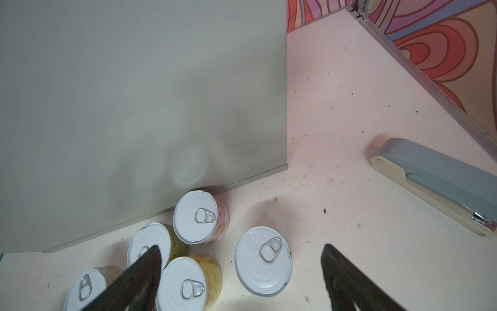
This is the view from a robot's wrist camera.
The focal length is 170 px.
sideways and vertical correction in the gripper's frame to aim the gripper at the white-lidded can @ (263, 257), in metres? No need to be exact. Right by 0.03 metres, then down by 0.12 metres.
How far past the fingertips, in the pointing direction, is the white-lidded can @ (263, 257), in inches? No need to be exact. Roughly 3 inches.
